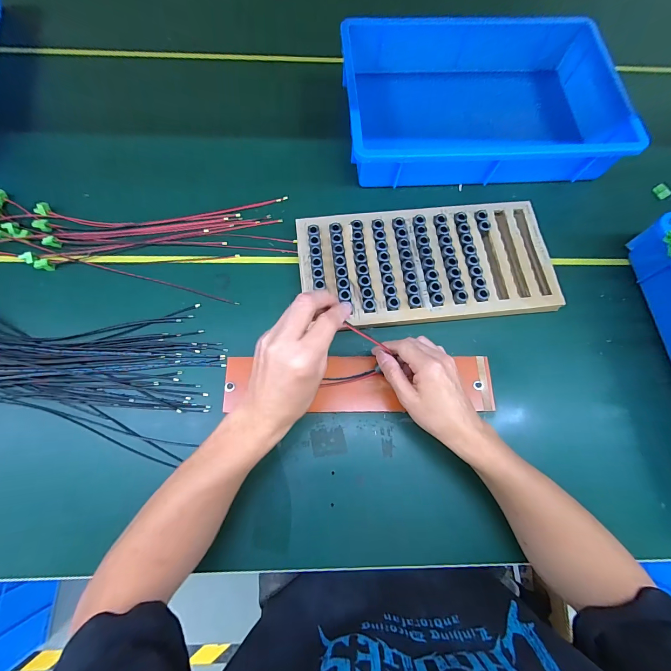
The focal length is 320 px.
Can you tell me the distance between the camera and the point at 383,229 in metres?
0.47

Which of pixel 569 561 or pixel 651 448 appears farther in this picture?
pixel 651 448

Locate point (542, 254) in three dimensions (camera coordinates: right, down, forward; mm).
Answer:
(300, -118, 467)

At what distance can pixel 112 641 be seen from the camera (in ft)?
0.78

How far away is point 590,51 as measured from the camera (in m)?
0.53

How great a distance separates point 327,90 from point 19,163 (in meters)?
0.51

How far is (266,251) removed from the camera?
1.596 feet

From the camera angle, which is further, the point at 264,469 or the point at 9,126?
the point at 9,126

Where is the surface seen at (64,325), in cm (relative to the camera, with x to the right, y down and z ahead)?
(-36.7, -1.3, 43.6)

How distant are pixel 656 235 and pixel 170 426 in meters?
0.69

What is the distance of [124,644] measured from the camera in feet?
0.77

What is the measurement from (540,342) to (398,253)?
23.7cm

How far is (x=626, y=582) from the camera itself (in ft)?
0.97

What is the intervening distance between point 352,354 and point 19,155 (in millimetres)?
618

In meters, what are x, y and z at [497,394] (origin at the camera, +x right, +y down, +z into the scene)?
(0.215, 0.078, 0.426)

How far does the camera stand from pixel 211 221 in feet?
1.63

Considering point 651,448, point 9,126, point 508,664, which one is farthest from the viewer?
point 9,126

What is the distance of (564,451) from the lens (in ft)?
1.39

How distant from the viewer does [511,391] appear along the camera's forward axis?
42.8 centimetres

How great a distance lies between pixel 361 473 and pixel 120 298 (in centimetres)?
40.0

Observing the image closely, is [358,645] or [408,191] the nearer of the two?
[358,645]

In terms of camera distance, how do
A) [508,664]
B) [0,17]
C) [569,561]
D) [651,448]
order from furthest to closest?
[0,17] → [651,448] → [569,561] → [508,664]

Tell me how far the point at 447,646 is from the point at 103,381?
473 millimetres
